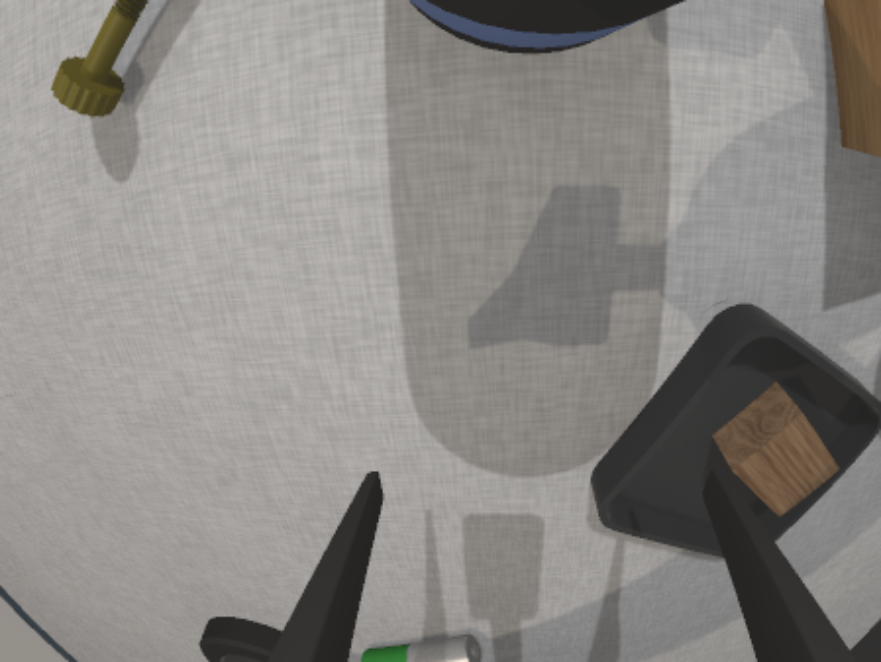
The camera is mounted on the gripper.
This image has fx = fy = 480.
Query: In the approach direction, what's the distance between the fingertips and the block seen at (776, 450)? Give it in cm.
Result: Roughly 3.9 centimetres.
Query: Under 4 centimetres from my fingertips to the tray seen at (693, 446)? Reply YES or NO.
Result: NO.
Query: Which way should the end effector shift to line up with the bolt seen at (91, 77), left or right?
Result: The bolt seen at (91, 77)? left.
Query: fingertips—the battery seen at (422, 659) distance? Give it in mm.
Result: Estimated at 200 millimetres.
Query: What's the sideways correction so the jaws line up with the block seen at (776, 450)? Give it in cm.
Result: 8.5 centimetres to the right, approximately.
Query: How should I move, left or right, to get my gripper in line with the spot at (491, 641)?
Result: Going by the photo, left.
